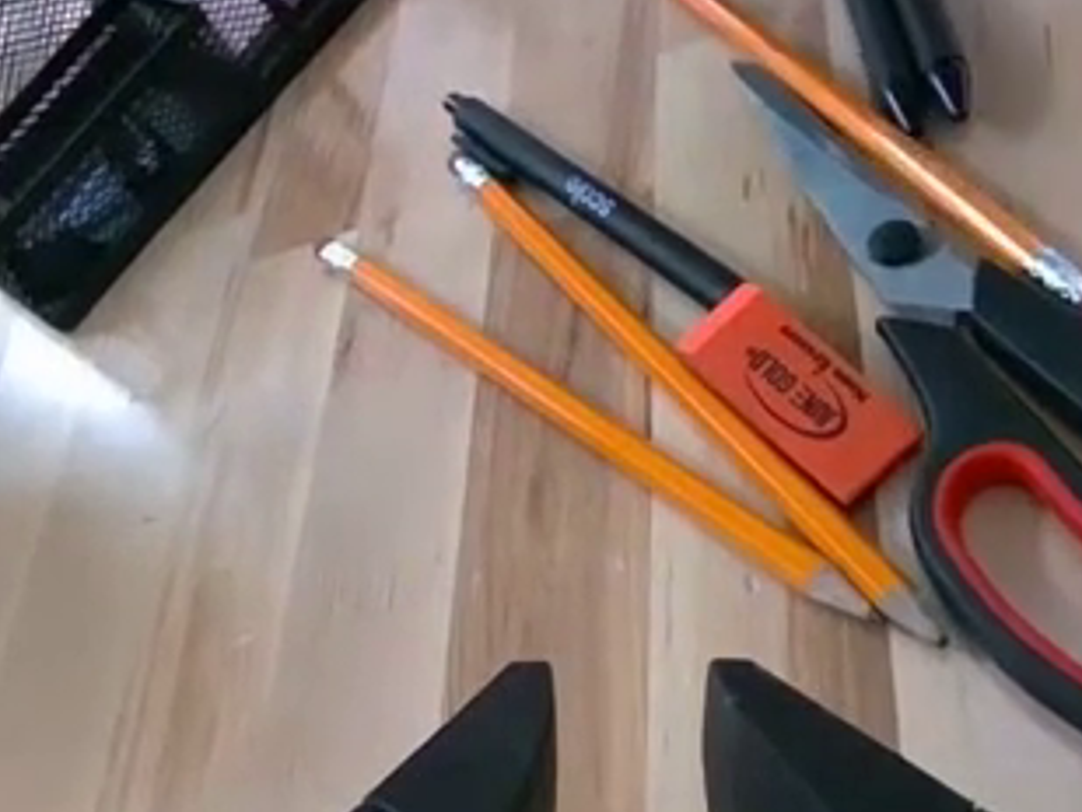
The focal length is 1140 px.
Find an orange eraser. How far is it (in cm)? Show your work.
Position in the image: (838, 428)
Edges: (711, 312), (888, 472)
Size in the image = √((888 - 711)² + (472 - 312)²) = 239 px
Actual size ≈ 4.7 cm
Depth = focal length × actual size / size in the image = 1140 × 4.7 / 239 = 22.4 cm
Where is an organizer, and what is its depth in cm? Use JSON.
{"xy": [29, 75], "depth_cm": 37.0}
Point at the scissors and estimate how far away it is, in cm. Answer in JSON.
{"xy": [978, 334], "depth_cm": 20.9}
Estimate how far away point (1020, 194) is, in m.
0.230
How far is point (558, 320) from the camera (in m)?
0.269
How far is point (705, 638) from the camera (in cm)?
21.2
